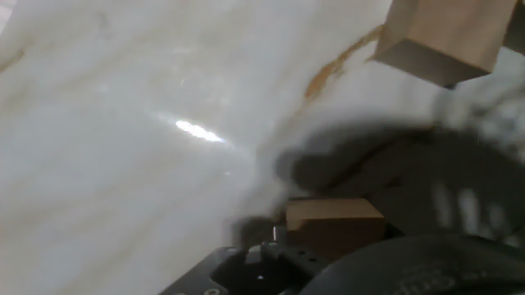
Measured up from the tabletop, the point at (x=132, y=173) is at 0mm.
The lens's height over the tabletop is 269mm.
